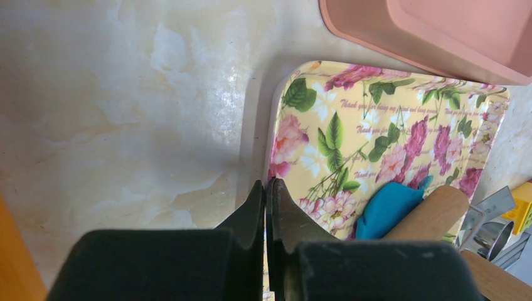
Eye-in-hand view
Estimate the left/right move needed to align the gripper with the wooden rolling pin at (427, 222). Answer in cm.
12.8 right
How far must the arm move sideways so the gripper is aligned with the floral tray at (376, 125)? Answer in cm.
7.7 right
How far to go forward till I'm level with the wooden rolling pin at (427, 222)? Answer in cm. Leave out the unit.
1.5
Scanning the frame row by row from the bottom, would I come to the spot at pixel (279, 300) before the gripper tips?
yes
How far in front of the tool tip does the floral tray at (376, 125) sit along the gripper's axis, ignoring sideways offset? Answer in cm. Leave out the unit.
6.0
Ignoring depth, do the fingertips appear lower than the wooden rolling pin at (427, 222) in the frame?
no
